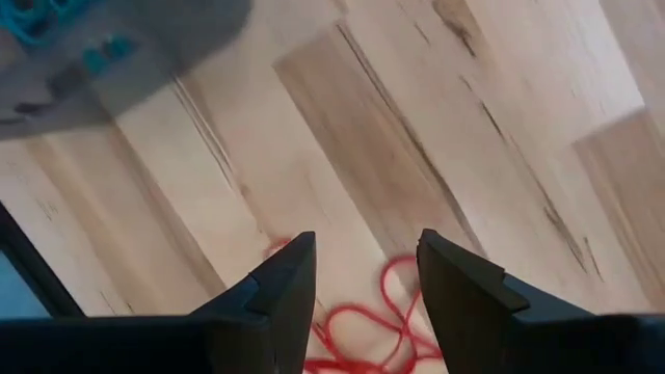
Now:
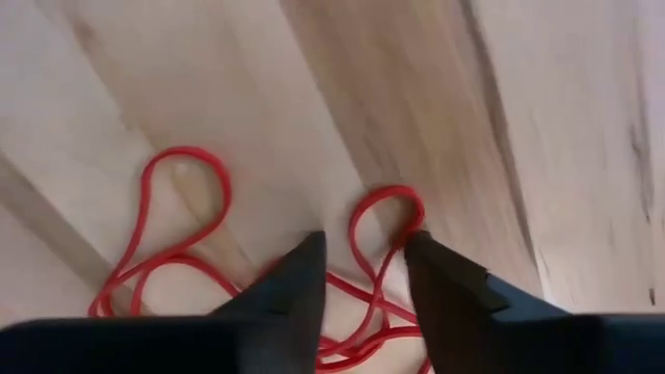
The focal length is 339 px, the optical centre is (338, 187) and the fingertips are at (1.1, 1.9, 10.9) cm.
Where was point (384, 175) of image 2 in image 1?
[398, 249]
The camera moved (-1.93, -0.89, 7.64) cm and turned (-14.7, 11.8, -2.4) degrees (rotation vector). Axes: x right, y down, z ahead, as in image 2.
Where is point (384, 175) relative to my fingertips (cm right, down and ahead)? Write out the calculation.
Match in image 1: (398, 249)
Lens distortion: small
With the camera's turn undone = (398, 249) rotated by (14.7, -11.8, 2.4) degrees = (326, 162)
Parallax in x = 326 - 384 = -58 px
Pixels from centre = 326 - 338 = -12 px
Depth = (focal length * move right - pixels from centre * move ahead) / parallax = (339 * (-1.93) - (-12) * 7.64) / (-58) = (-654.27 - (-91.68)) / (-58) = -562.59 / (-58) = 9.7 cm
Right of the camera = (x - centre x) * depth / focal length = (384 - 338) * 9.7 / 339 = 1.3 cm
Down from the camera = (y - centre y) * depth / focal length = (175 - 187) * 9.7 / 339 = -0.3 cm
From the fingertips = (right, down, depth) - fingertips = (1.3, -0.3, 9.7) - (1.1, 1.9, 10.9) = (0.2, -2.2, -1.2) cm
Between the fingers? no
